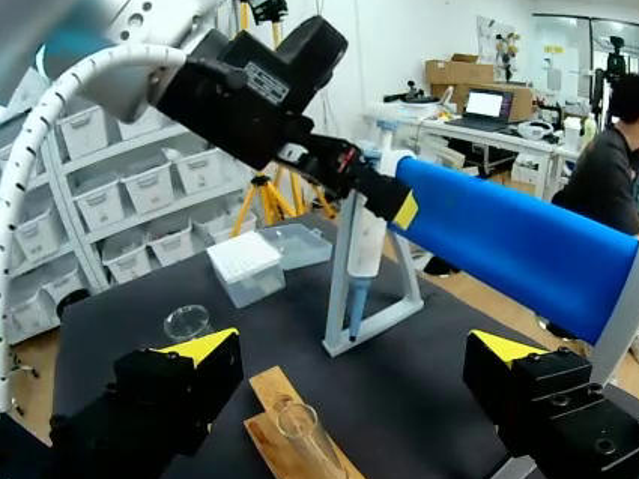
Can you tell me whether the spot at (414,0) or the spot at (113,219) is closer to the camera?
[a] the spot at (113,219)
[b] the spot at (414,0)
[a]
If I'm looking through this camera, how far away is the spot at (396,26)?
[a] 2.51 metres
[b] 4.75 metres
[c] 1.33 metres
[d] 0.70 metres
[a]
Estimate the camera's range to the spot at (115,257).
[a] 3.35 metres
[b] 1.69 metres
[c] 1.20 metres
[d] 2.38 metres
[b]
Tell me the distance from the viewpoint to the spot at (116,156).
[a] 1.67 metres
[b] 2.52 metres
[a]
